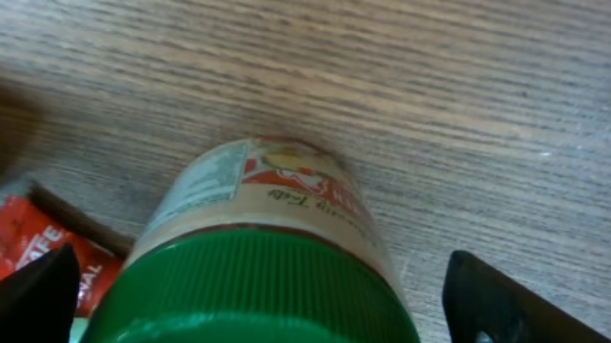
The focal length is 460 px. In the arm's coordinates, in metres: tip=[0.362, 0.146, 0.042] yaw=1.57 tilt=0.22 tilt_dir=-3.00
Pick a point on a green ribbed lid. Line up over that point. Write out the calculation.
Green ribbed lid: at (253, 304)
Spot straight below the gripper: (266, 180)
Offset right in the picture ≈ 0.001 m
Offset up in the picture ≈ 0.013 m, ignoring height (the point only appears below the landing spot because of the viewpoint)
Picture right, in the arm's axes = (cos(yaw), sin(yaw)) = (cos(1.57), sin(1.57)) = (0.001, 1.000)
Picture up, in the arm's axes = (-sin(yaw), cos(yaw)) = (-1.000, 0.001)
Move = offset right × picture right + offset up × picture up = 0.001 × (0.001, 1.000) + 0.013 × (-1.000, 0.001) = (-0.013, 0.001) m
Goal = tip + move = (0.362, 0.146) + (-0.013, 0.001) = (0.349, 0.147) m
Distance to move = √((-0.013)² + 0.001²) = 0.013 m
Lined up before the move (within 0.02 m)? 0.013 < 0.02, so yes
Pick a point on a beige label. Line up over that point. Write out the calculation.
Beige label: at (265, 190)
Spot straight below the gripper: (266, 180)
Offset right in the picture ≈ 0.001 m
Offset up in the picture ≈ 0.016 m, ignoring height (the point only appears below the landing spot because of the viewpoint)
Picture right, in the arm's axes = (cos(yaw), sin(yaw)) = (cos(1.57), sin(1.57)) = (0.001, 1.000)
Picture up, in the arm's axes = (-sin(yaw), cos(yaw)) = (-1.000, 0.001)
Move = offset right × picture right + offset up × picture up = 0.001 × (0.001, 1.000) + 0.016 × (-1.000, 0.001) = (-0.016, 0.001) m
Goal = tip + move = (0.362, 0.146) + (-0.016, 0.001) = (0.346, 0.147) m
Distance to move = √((-0.016)² + 0.001²) = 0.016 m
Lined up before the move (within 0.02 m)? 0.016 < 0.02, so yes
